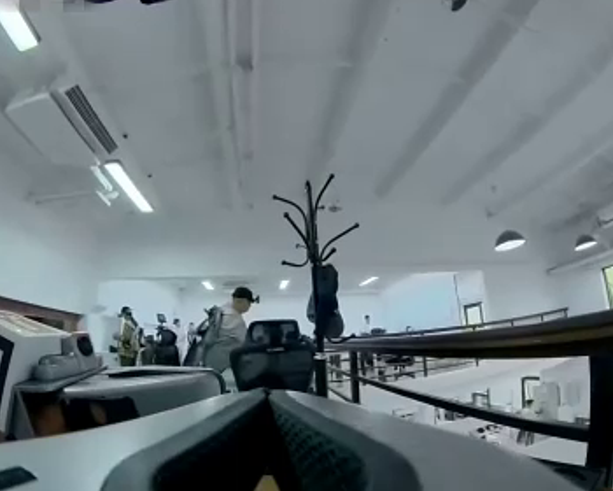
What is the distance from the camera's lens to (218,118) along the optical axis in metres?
2.62

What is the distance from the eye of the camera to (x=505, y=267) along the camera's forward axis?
14.178ft

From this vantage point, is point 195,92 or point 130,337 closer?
point 195,92

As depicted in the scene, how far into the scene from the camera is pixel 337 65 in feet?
7.49

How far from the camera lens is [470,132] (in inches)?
117.38

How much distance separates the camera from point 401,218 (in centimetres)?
440.7

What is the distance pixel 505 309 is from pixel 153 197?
6.08 metres

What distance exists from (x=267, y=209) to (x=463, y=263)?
135.65 inches

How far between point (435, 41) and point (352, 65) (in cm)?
79.0

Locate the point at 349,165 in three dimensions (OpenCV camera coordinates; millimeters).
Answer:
(606, -1101, 3648)

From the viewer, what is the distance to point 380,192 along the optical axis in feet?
13.73

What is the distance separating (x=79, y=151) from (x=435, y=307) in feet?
18.45

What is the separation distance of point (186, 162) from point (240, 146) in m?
0.81

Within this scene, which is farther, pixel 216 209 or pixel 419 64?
pixel 216 209

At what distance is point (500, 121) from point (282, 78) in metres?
2.56

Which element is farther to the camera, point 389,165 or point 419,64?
point 389,165

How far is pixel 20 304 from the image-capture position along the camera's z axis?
2281 millimetres

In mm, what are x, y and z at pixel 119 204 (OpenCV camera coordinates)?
(-2866, -674, 3501)

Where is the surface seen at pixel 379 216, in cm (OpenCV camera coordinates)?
(120.0, -47.6, 438.1)

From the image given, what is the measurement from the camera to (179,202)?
3.99 meters

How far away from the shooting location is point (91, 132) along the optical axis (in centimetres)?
212.9
